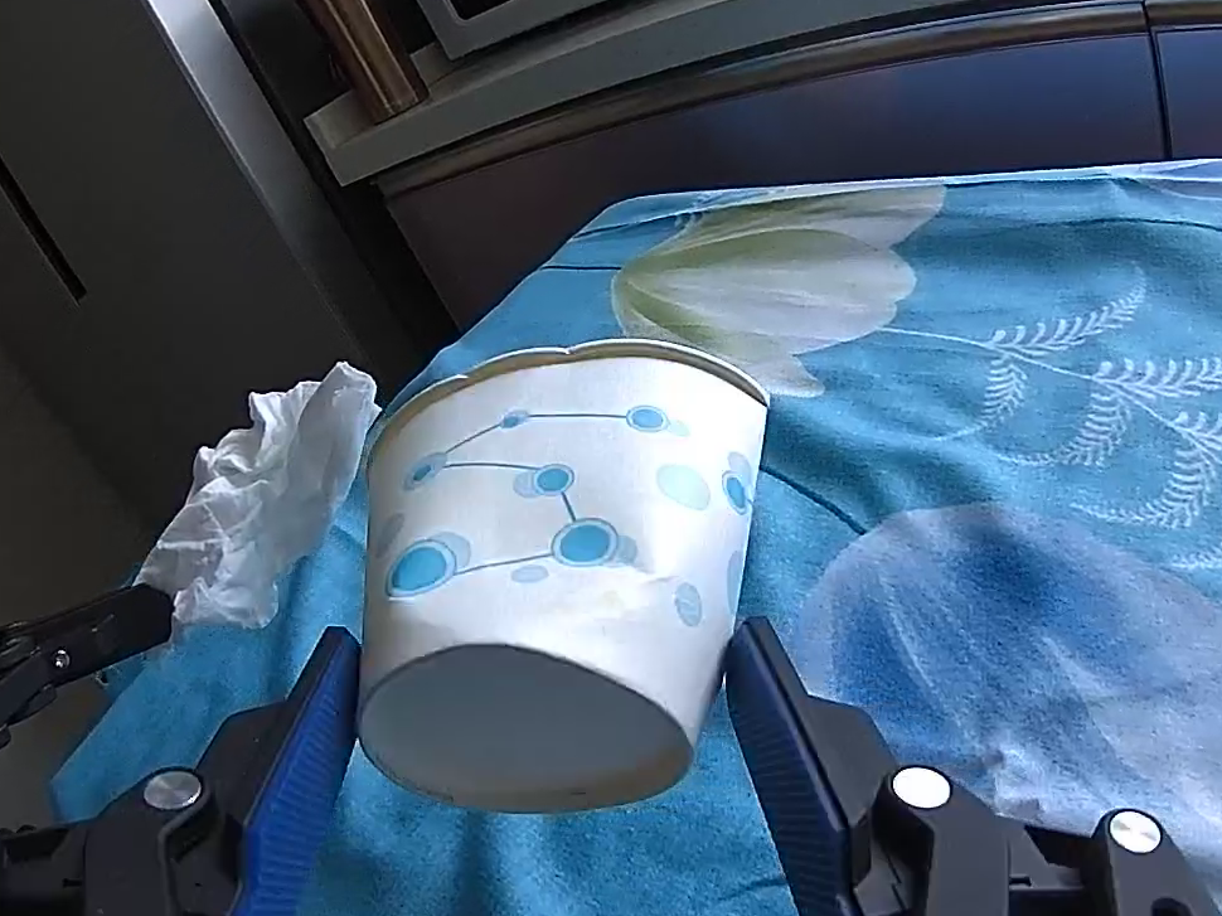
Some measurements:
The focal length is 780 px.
toward the white paper cup, the camera-relative depth direction for the white tissue: closer
For the blue flowered cloth at (1154, 484) to be centred across the width of the image, it must move to the left.
from the camera's view, the blue flowered cloth at (1154, 484) is, relative to the white paper cup, on the right.
Compared with the blue flowered cloth at (1154, 484), the white tissue sits to the left in the photo.
